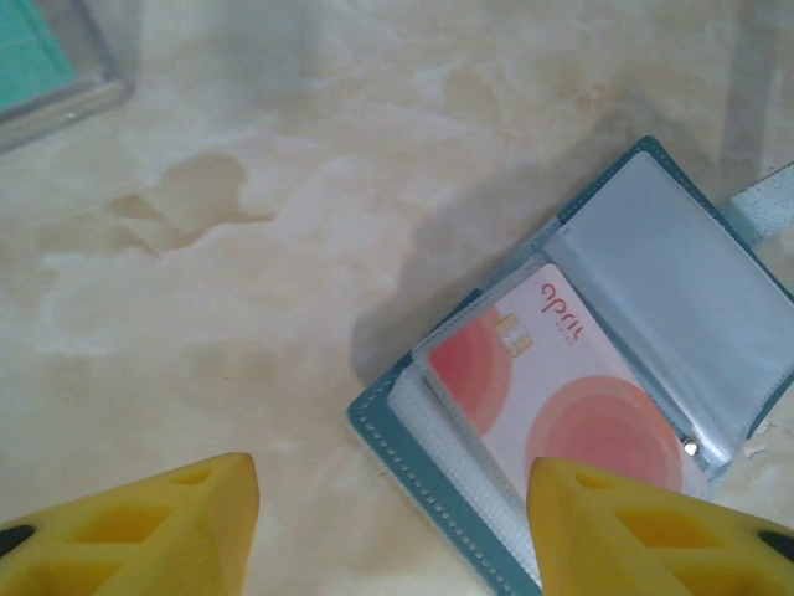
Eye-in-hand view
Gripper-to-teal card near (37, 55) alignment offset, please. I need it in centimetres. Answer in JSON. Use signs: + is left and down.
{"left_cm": 9.3, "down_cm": -7.4}
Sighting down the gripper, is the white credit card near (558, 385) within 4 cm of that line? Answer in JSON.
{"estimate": false}
